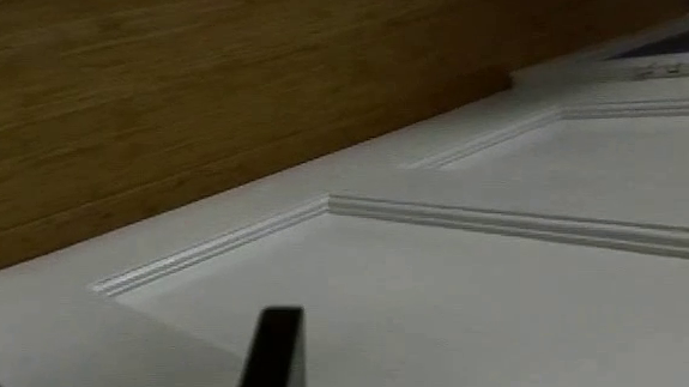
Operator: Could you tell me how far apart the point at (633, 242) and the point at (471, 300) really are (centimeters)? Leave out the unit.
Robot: 12.6
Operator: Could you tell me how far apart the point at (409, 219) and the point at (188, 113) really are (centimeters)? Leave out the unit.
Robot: 42.2
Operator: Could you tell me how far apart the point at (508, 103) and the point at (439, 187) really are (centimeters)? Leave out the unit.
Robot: 45.4
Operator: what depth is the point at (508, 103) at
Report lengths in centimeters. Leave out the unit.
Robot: 130.9
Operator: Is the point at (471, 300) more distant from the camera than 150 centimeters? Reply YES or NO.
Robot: NO.
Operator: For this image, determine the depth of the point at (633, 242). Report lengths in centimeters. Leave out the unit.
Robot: 63.0
